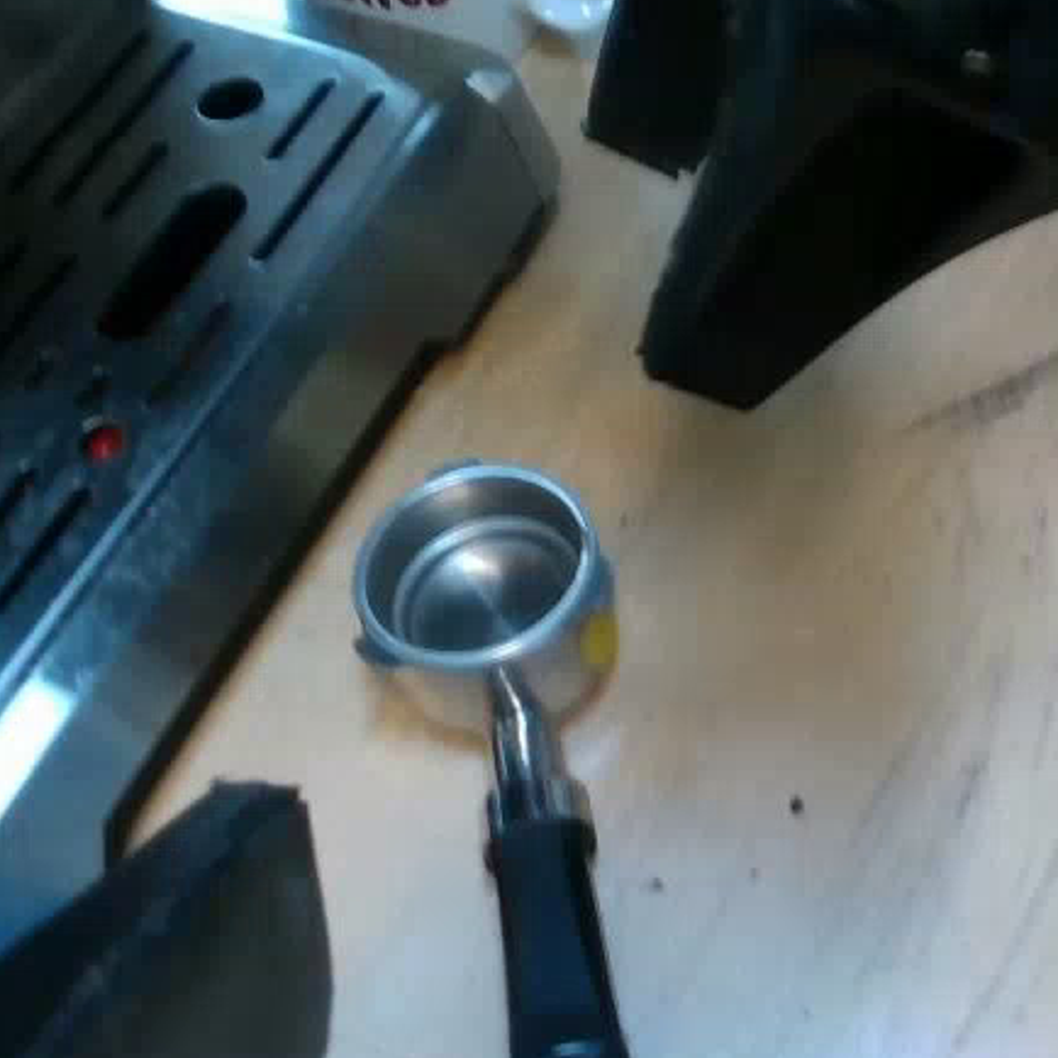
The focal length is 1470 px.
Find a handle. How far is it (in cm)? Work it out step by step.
Location: (569, 1049)
Opposite edges: (506, 963), (605, 953)
Apparent size = √((605 - 506)² + (963 - 953)²) = 100 px
Real size ≈ 2.1 cm
Depth = focal length · real size / apparent size = 1470 · 2.1 / 100 = 30.9 cm
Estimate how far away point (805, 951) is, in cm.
33.9
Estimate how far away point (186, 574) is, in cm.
34.7
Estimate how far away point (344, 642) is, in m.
0.39
